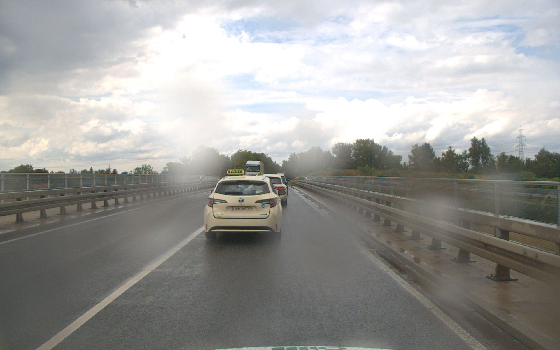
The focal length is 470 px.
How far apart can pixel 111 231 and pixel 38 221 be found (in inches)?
129

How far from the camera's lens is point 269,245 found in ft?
33.2

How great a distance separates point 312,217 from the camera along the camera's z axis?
17.0 metres

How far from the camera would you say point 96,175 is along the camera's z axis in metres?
27.1

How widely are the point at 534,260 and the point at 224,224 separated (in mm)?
6125

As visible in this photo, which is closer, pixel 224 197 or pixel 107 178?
pixel 224 197

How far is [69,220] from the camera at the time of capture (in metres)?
14.2

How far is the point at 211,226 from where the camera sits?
32.6 ft

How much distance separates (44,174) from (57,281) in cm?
1615

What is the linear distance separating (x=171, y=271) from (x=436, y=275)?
398 cm

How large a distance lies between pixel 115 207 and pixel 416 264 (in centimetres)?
1461

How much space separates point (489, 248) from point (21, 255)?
7.86 meters

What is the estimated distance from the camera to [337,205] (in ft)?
68.7

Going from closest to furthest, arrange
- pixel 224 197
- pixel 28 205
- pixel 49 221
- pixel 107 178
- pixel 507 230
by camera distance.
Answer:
1. pixel 507 230
2. pixel 224 197
3. pixel 28 205
4. pixel 49 221
5. pixel 107 178

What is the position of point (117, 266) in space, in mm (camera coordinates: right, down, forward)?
(-2745, 1470, 7737)

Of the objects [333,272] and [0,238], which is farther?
[0,238]

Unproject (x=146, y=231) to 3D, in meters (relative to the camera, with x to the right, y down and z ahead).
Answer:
(-3.62, 1.48, 12.38)

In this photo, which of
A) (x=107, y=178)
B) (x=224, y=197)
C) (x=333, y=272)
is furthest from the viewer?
(x=107, y=178)

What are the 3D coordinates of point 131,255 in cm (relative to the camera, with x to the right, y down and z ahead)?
(-286, 148, 882)

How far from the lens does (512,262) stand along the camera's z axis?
18.6ft

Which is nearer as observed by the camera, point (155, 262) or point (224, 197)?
point (155, 262)

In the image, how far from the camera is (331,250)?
942cm

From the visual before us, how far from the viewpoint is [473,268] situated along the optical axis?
7.12 meters
